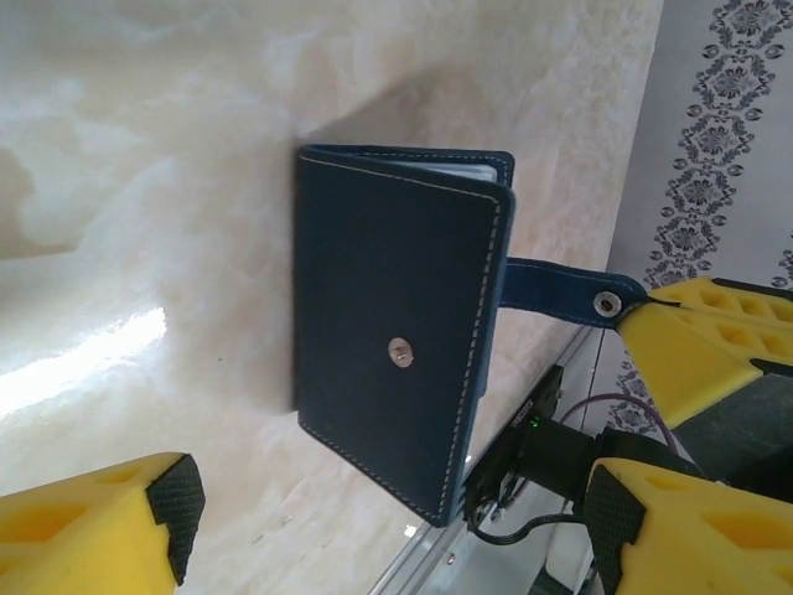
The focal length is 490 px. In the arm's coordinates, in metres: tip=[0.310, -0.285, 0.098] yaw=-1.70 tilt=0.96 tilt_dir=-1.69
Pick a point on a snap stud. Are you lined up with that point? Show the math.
Snap stud: pixel (400, 353)
Spot straight below the gripper: (153, 349)
Gap right in the image ~ 0.045 m
Gap up in the image ~ -0.004 m
Image right, in the arm's axes = (cos(yaw), sin(yaw)) = (cos(-1.70), sin(-1.70)) = (-0.129, -0.992)
Image up, in the arm's axes = (-sin(yaw), cos(yaw)) = (0.992, -0.129)
Move = gap right * image right + gap up * image up = 0.045 * (-0.129, -0.992) + (-0.004) * (0.992, -0.129) = (-0.010, -0.044) m
New position = tip + move = (0.310, -0.285) + (-0.010, -0.044) = (0.300, -0.329) m
Distance to move = sqrt((-0.010)**2 + (-0.044)**2) = 0.045 m
Lined up (within 0.02 m)? 0.045 >= 0.02, so no
